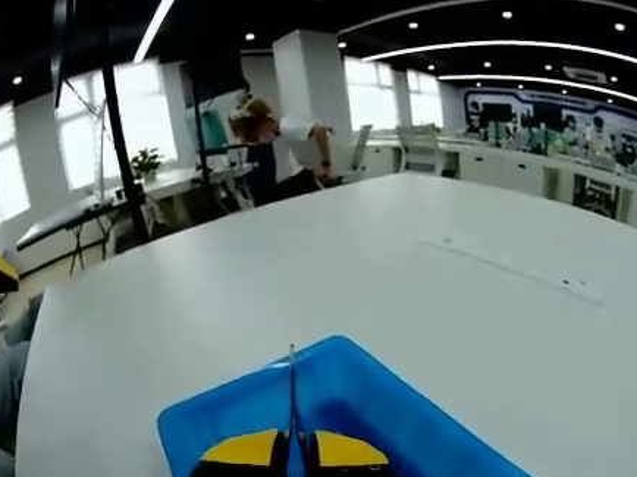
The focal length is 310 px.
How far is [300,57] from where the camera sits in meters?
3.511

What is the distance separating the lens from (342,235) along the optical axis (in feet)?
1.697

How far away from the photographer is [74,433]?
0.494 ft

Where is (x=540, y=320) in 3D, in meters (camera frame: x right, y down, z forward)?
(0.231, 0.074, 0.251)

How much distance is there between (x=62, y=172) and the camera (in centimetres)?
280.3

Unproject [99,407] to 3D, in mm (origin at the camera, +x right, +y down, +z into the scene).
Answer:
(-183, 136, 182)

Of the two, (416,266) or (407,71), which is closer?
(416,266)

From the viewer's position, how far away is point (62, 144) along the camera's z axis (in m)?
2.736

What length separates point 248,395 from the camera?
0.506 ft

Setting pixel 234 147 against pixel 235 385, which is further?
pixel 234 147

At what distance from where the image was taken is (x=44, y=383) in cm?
19.8

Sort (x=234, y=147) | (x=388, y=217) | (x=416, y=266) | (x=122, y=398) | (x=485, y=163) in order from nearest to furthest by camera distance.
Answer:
1. (x=122, y=398)
2. (x=416, y=266)
3. (x=388, y=217)
4. (x=234, y=147)
5. (x=485, y=163)

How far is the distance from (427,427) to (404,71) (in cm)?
616.6

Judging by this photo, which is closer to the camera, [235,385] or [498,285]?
[235,385]

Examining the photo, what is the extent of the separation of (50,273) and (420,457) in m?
4.072

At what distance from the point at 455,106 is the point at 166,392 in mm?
6832

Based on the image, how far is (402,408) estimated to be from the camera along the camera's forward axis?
0.457ft

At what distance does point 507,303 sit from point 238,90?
1.714 m

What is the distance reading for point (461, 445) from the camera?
0.106m

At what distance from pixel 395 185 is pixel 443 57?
515.8cm

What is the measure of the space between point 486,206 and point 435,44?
4700mm

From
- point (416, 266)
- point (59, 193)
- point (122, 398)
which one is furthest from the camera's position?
point (59, 193)

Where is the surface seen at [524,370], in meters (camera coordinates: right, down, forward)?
(0.171, 0.099, 0.195)
